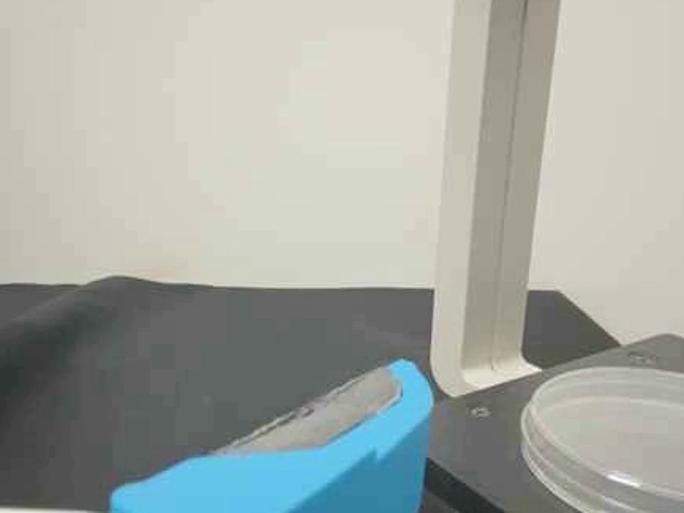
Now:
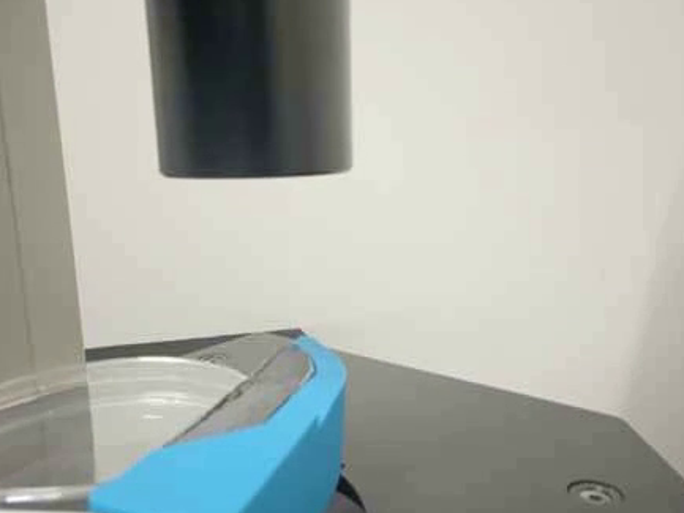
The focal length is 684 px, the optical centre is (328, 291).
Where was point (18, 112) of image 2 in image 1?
[513, 206]
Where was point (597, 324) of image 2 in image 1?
out of view
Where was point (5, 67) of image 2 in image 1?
[512, 172]
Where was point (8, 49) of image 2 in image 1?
[518, 160]
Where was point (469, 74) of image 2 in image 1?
out of view
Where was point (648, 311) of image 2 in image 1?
out of view
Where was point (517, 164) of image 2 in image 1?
out of view
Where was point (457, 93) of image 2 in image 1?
out of view
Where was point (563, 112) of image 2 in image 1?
out of view
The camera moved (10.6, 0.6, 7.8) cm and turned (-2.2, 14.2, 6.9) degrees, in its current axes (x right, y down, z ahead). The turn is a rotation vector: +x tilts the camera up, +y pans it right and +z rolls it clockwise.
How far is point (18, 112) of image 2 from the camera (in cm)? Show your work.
Match in image 1: (513, 206)
Lens distortion: small
Corrected for the turn = (513, 206) rotated by (2.2, -14.2, -6.9) degrees = (327, 171)
Shift in x = 327 - 18 = 309 px
Pixels from centre = 327 - 328 = -1 px
Depth = (focal length * move right - pixels from centre * move ahead) / shift = (684 * 10.6 - (-1) * 7.8) / 309 = (7250.4 - (-7.8)) / 309 = 7258.2 / 309 = 23.5 cm
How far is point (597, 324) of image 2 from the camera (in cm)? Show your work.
Match in image 1: out of view, so can't triangulate
Depth by eye: about 49.2 cm
